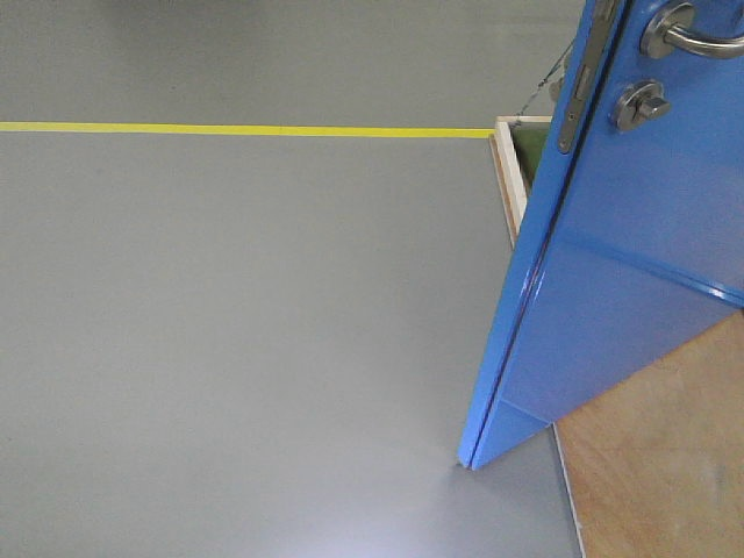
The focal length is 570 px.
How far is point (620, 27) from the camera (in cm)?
51.2
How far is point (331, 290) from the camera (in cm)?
164.4
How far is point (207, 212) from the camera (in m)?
1.852
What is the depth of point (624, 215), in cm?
77.3
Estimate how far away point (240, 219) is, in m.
1.819
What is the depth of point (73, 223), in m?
1.842
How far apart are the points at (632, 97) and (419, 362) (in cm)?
100.7
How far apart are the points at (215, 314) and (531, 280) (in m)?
1.035
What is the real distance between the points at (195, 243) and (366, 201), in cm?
55.6
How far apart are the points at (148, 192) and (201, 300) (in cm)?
54.0
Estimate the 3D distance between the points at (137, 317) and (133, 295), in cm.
8.7
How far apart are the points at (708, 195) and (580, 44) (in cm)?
47.0
